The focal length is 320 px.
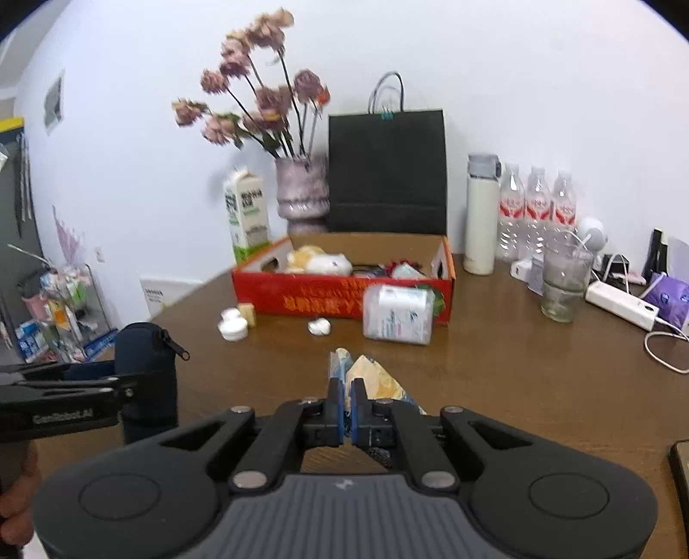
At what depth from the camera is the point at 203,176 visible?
34.61 inches

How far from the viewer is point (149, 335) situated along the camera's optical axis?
19.5cm

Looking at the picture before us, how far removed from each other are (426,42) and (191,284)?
108.1 cm

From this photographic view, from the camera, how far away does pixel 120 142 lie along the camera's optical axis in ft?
3.008

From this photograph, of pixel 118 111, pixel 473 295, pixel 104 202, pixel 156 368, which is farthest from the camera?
pixel 104 202

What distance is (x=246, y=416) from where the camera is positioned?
0.084 m

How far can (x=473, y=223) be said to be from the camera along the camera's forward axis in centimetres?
55.1

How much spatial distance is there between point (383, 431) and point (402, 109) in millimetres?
715

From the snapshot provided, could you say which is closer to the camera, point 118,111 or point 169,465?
point 169,465

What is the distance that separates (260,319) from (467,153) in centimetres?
55.7

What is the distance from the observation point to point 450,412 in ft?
0.292

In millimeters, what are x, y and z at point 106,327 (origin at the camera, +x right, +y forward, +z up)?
(-1413, 1498, -103)

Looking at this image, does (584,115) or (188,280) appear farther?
(188,280)

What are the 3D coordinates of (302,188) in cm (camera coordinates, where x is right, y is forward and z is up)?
(-9.6, 66.4, 26.9)

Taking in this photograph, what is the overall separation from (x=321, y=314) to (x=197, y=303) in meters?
0.255

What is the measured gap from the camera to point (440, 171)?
55.4 centimetres

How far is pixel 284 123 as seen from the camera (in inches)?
22.02

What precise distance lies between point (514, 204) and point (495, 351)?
0.393 m

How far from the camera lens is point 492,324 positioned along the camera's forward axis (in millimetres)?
422

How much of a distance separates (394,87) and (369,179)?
0.808 feet

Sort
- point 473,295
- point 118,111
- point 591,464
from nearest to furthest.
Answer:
point 591,464 < point 473,295 < point 118,111

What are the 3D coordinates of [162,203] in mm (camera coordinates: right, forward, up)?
(-671, 983, 392)

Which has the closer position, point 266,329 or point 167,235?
point 266,329
